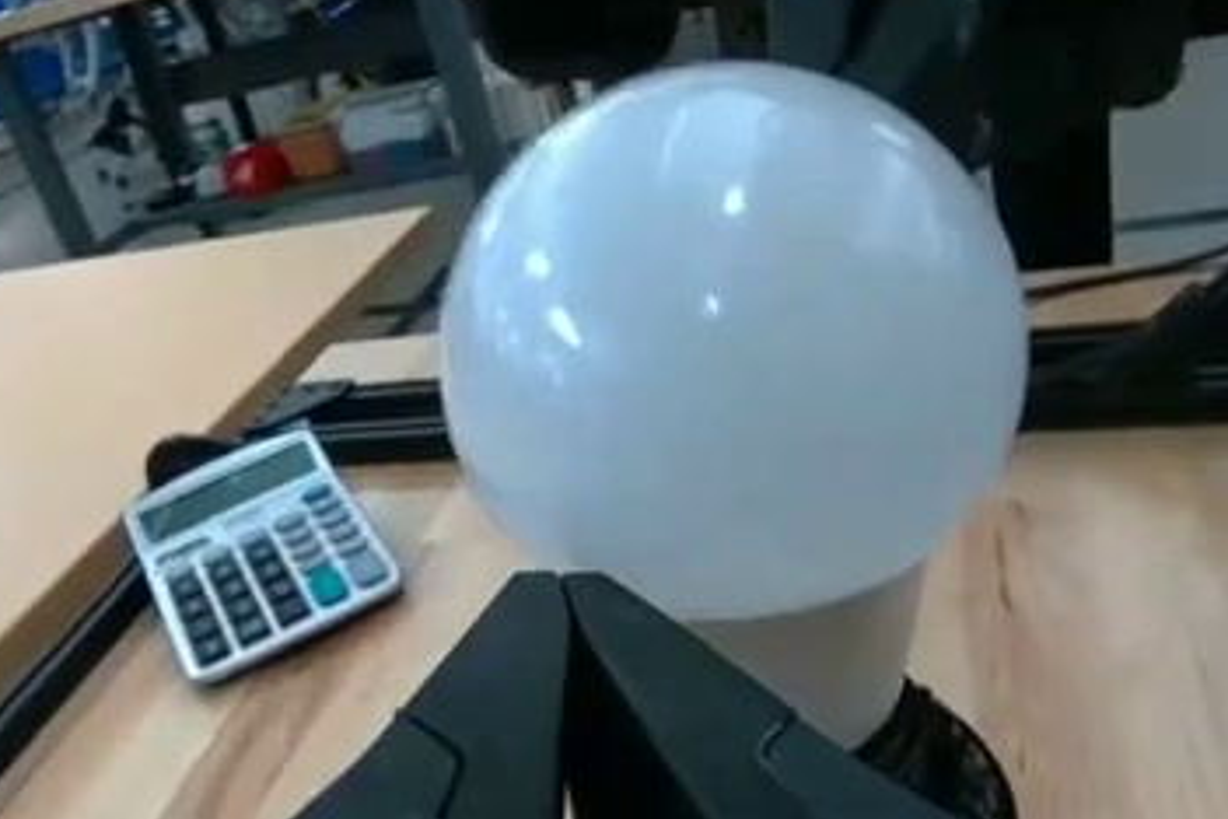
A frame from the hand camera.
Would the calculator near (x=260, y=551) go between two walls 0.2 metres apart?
yes
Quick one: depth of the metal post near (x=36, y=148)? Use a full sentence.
Along the camera's viewing axis, the metal post near (x=36, y=148) is 2.980 metres out.
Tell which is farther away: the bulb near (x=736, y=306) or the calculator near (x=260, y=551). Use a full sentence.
Of the bulb near (x=736, y=306) and the calculator near (x=260, y=551), the camera is farther from the calculator.
